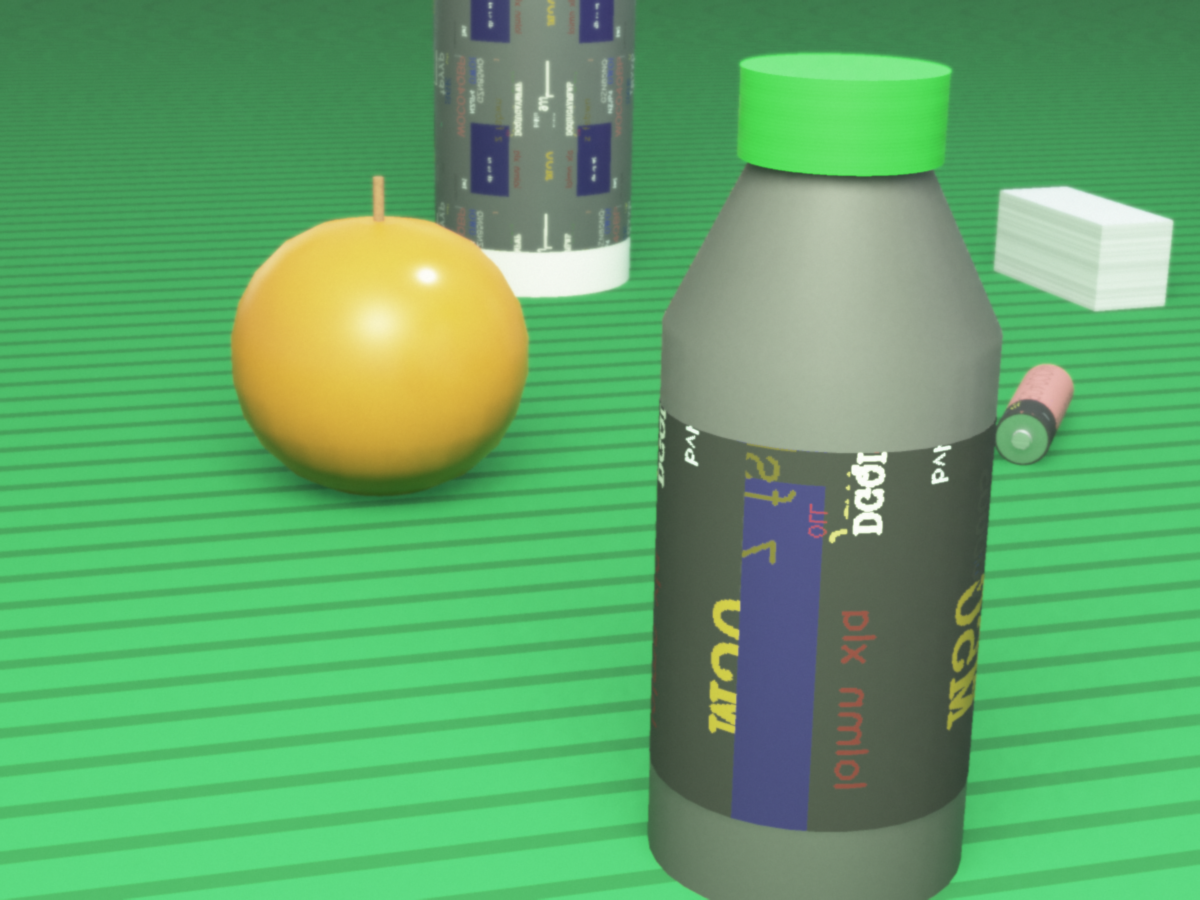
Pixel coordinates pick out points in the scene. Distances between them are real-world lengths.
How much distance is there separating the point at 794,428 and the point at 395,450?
19.3cm

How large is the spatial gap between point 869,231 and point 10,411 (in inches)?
13.07

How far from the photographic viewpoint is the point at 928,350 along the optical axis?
0.943 ft

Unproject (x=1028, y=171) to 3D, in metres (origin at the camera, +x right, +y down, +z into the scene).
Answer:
(0.197, -0.128, 0.950)

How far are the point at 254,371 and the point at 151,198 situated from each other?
40.0cm

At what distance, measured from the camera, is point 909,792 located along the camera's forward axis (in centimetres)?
30.8

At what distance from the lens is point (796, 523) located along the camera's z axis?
29.2cm

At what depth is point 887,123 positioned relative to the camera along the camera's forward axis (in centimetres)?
28.5

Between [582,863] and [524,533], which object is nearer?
[582,863]

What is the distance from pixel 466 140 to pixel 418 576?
10.78 inches

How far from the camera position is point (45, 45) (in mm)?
1339

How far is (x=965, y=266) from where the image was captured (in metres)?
0.30

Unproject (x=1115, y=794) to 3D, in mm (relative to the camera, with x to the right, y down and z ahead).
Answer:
(88, 59, 352)

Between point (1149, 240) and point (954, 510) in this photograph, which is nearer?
point (954, 510)

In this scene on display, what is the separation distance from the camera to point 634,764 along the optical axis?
360 millimetres

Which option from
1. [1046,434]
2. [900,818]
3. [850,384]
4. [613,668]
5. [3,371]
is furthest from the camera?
[3,371]

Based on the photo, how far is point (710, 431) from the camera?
296mm
